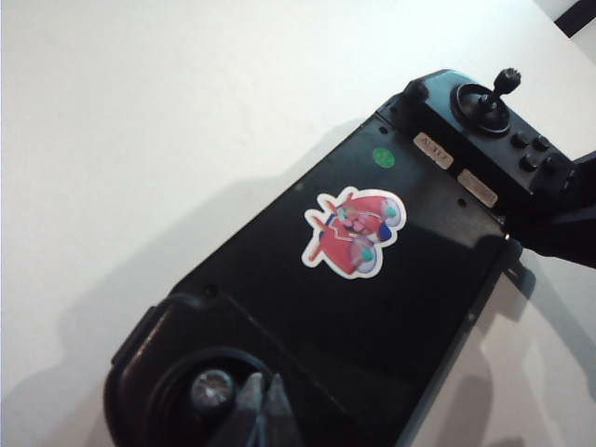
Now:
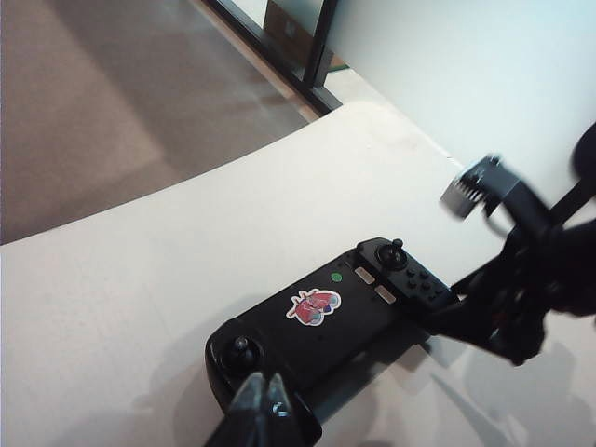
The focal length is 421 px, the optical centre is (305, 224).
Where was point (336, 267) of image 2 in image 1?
[378, 135]
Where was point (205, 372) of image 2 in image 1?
[111, 428]
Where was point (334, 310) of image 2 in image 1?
[398, 235]
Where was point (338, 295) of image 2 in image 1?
[397, 199]
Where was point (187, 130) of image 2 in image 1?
out of view
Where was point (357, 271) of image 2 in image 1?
[417, 142]
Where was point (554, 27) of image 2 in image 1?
out of view
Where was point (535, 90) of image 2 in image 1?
out of view
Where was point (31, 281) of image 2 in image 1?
out of view
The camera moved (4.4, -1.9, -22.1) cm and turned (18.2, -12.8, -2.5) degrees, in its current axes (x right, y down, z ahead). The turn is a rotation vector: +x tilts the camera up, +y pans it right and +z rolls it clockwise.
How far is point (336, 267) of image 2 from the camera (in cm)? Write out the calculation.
Same point in image 1: (378, 135)
Lens distortion: small
Corrected for the turn = (378, 135) rotated by (-18.2, 12.8, 2.5) degrees = (480, 275)
Disparity in x = 480 - 336 = 144 px
Pixels from centre = 480 - 305 = 175 px
Depth = (focal length · move right - pixels from centre · move ahead) / disparity = (421 · 4.4 - 175 · (-22.1)) / 144 = (1852.4 - (-3867.5)) / 144 = 5719.9 / 144 = 39.7 cm
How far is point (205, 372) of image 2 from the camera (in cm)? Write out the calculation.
Same point in image 1: (111, 428)
Lens distortion: small
Corrected for the turn = (111, 428) rotated by (-18.2, 12.8, 2.5) degrees = (173, 592)
Disparity in y = 592 - 372 = 220 px
Pixels from centre = 592 - 224 = 368 px
Depth = (focal length · move down - pixels from centre · move ahead) / disparity = (421 · (-1.9) - 368 · (-22.1)) / 220 = (-799.9 - (-8132.8)) / 220 = 7332.9 / 220 = 33.3 cm
